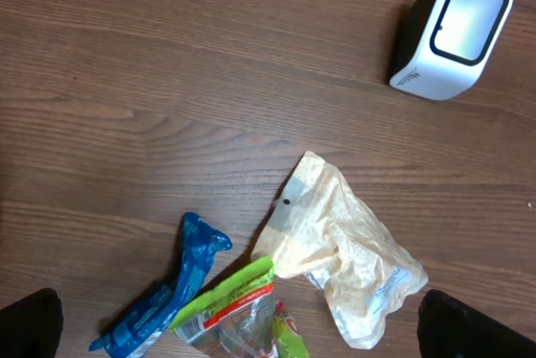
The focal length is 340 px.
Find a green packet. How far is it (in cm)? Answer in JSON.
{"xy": [235, 323], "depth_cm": 34.4}
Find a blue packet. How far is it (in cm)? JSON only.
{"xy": [132, 335], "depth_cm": 34.4}
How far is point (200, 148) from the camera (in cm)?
40.1
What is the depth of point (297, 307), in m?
0.415
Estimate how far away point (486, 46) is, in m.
0.386
